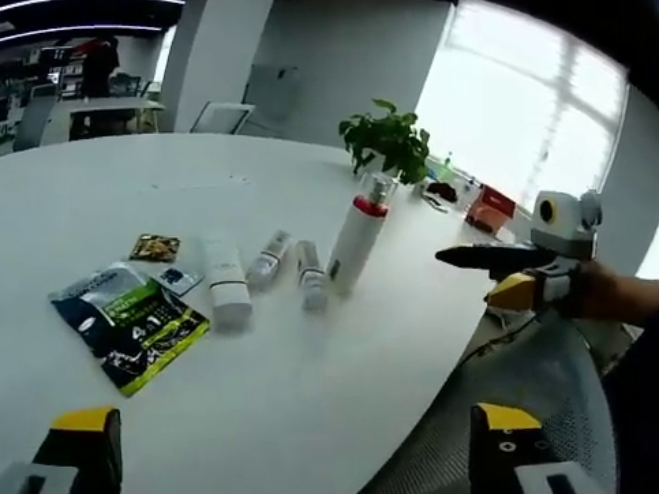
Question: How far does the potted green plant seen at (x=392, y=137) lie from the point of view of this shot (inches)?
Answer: 35.7

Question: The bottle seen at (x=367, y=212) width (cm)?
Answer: 4.3

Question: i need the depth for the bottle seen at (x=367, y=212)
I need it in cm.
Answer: 33.2

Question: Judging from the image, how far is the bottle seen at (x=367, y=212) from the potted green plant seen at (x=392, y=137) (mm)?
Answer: 763

